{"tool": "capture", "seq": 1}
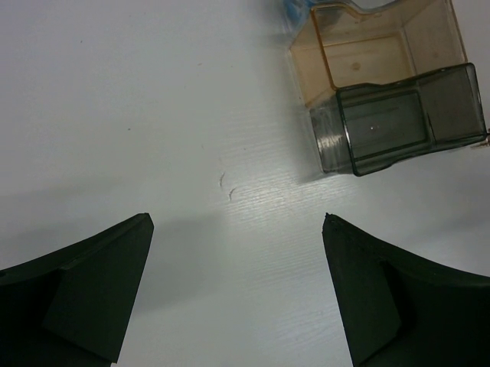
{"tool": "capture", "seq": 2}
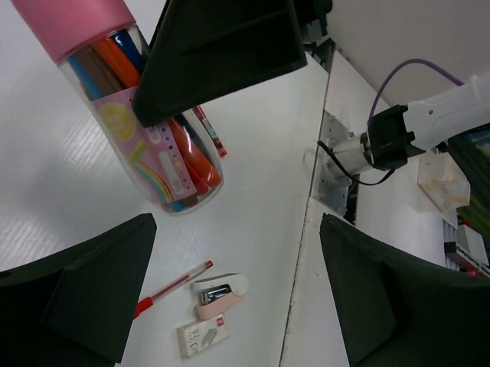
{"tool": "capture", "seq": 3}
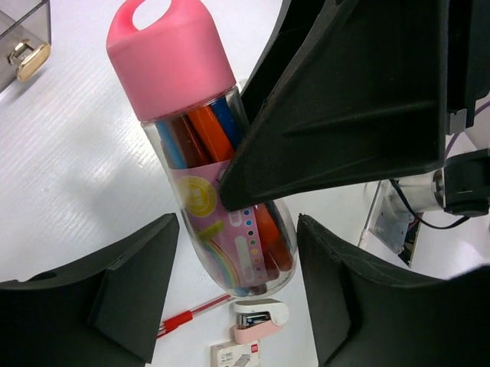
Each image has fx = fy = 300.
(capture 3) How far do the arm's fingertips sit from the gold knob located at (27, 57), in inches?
9.4 in
